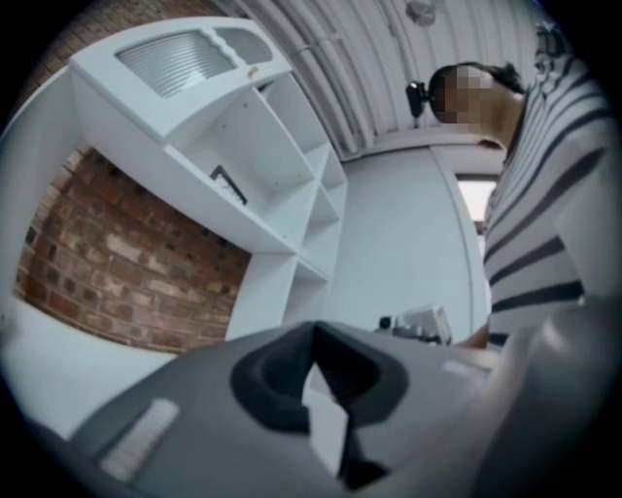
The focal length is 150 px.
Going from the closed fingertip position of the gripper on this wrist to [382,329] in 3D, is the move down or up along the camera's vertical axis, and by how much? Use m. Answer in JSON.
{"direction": "down", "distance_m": 0.059}

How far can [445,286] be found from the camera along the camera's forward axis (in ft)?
2.153

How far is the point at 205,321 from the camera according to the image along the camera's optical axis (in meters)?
0.451

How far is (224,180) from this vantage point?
353 mm

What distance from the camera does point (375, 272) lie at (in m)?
0.897

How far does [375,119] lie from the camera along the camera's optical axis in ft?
3.778

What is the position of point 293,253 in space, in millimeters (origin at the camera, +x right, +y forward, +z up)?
(-56, 444, -14)

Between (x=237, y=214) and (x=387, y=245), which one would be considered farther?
(x=387, y=245)

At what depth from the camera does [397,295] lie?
0.772 m

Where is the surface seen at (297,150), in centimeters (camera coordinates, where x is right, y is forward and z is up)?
(-5.0, 44.8, 34.0)

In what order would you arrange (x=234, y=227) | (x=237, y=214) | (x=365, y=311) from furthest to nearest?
(x=365, y=311) > (x=234, y=227) > (x=237, y=214)

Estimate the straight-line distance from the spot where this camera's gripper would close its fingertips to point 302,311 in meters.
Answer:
0.567

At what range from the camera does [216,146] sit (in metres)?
0.416

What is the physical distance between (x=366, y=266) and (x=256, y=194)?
2.587ft

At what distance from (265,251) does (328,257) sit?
12.51 inches

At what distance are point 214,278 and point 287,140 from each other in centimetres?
56.4

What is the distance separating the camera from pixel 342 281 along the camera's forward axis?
0.976 metres

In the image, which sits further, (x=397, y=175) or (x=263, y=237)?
(x=397, y=175)

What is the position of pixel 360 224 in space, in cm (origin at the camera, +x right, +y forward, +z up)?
(37.3, 110.8, 19.2)

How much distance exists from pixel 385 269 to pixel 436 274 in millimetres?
318

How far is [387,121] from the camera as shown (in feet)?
3.771

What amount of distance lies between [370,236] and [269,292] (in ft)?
2.758

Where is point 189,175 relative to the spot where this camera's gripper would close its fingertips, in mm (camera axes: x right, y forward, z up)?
(-229, 91, 185)

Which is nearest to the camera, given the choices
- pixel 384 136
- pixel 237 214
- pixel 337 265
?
pixel 237 214

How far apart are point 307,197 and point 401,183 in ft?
3.394

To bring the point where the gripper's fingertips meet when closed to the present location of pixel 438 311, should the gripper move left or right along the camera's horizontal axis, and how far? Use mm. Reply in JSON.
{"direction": "right", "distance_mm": 154}

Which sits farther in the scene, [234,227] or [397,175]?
[397,175]
